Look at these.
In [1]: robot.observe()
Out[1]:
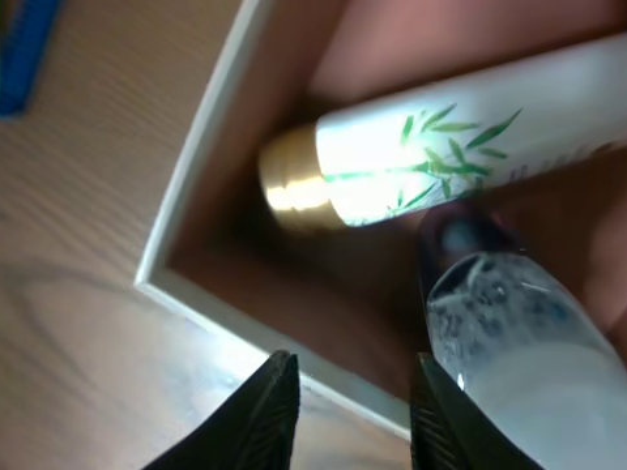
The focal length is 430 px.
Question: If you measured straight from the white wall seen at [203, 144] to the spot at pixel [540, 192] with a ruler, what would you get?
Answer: 15.3 cm

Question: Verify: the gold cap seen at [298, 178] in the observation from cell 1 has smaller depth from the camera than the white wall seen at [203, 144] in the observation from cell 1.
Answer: No

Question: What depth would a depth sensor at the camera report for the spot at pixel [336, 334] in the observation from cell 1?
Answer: 16.4 cm

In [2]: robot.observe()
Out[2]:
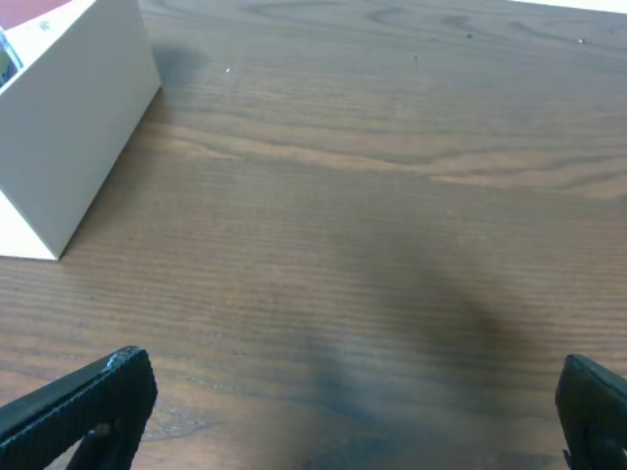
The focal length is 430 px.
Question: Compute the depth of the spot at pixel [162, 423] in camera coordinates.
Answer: 20.3 cm

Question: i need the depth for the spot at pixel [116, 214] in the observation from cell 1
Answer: 23.8 cm

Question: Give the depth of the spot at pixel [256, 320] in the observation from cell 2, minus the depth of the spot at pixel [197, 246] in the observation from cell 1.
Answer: 6.7 cm

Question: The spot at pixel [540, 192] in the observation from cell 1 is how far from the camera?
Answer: 19.2 cm

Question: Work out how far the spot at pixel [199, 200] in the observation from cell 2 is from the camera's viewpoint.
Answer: 29.1 cm

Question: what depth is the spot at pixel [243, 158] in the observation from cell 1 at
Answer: 16.7 cm

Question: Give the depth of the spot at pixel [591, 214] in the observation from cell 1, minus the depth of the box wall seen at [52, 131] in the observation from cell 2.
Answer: -5.5 cm

